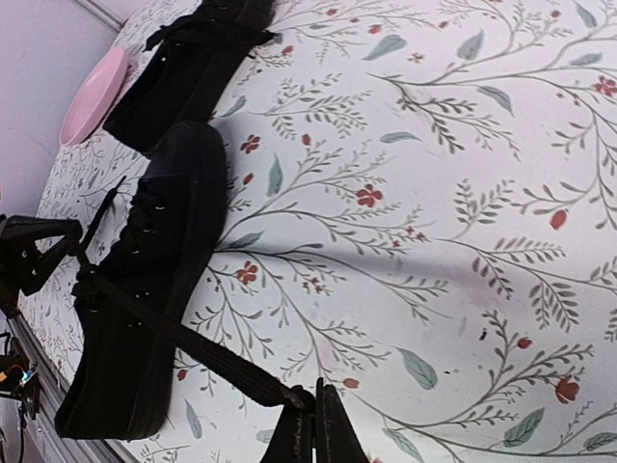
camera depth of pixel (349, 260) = 0.17 m
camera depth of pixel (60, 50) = 0.52 m
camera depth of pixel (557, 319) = 0.12 m
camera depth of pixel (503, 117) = 0.15 m
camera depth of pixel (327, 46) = 0.23 m
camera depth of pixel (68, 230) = 0.25 m
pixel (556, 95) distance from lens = 0.14 m
